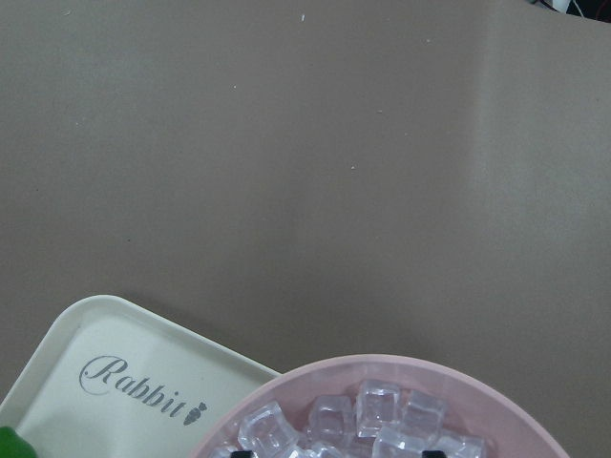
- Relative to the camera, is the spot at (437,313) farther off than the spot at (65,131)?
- Nope
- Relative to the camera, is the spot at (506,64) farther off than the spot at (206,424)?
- Yep
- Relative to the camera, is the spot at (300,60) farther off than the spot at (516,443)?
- Yep
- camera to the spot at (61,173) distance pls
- 35.1 cm
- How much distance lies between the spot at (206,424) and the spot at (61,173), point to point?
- 22.4 cm
